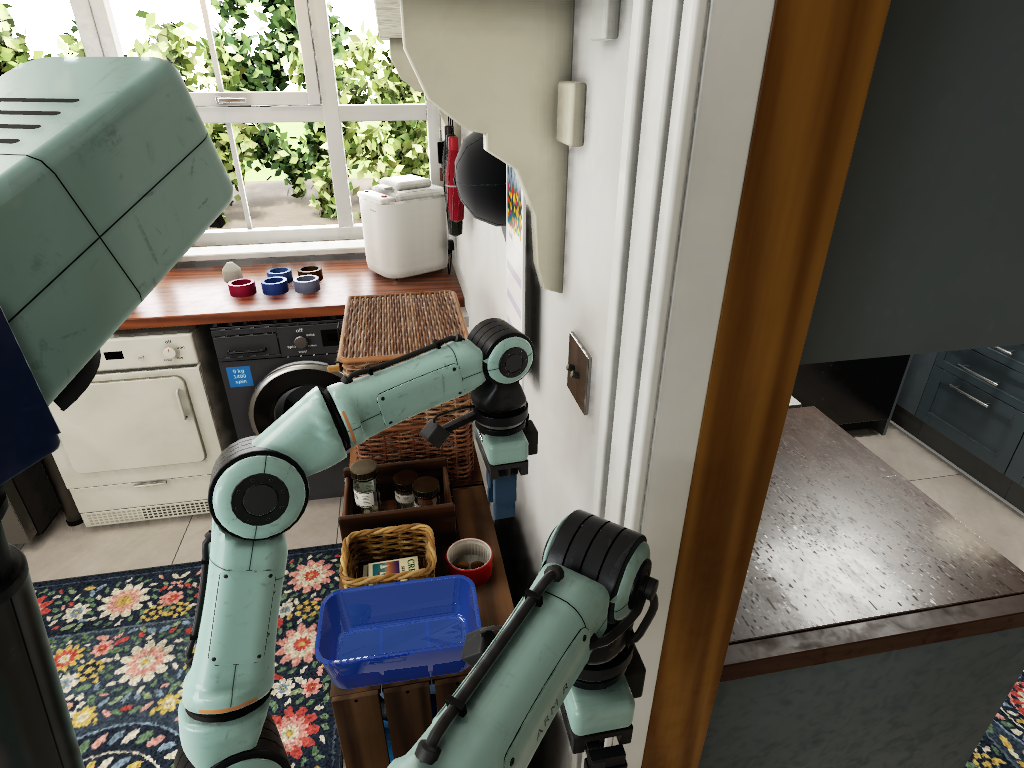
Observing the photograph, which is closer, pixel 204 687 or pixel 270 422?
pixel 204 687

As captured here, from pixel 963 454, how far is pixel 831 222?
116.02 inches

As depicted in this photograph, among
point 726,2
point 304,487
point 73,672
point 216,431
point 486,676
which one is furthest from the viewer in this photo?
point 216,431

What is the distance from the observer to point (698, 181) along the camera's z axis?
479 mm

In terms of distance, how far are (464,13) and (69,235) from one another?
58.0 centimetres

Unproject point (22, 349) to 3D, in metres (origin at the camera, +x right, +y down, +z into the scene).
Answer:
(-0.202, -0.014, 0.247)

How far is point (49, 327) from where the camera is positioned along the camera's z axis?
0.257 meters

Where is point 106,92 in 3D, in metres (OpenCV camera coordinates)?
(-0.194, -0.140, 0.287)

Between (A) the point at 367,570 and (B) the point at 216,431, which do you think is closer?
(A) the point at 367,570

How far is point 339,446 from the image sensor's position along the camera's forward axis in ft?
2.025

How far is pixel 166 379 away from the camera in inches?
86.46

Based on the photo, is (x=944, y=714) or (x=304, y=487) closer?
(x=304, y=487)

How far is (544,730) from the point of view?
35.3cm

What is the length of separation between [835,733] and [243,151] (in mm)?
7309

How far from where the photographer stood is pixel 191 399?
7.421 feet

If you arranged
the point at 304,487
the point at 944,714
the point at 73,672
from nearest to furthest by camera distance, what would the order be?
the point at 304,487 → the point at 944,714 → the point at 73,672

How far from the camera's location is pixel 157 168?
12.02 inches

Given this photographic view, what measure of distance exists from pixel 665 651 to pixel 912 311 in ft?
1.631

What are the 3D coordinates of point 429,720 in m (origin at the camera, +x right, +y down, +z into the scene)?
(-0.138, 0.562, 0.999)

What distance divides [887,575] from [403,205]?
1.962 metres

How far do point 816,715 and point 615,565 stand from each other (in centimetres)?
86.6

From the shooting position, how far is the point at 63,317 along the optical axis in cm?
26.3

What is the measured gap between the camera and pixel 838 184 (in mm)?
503
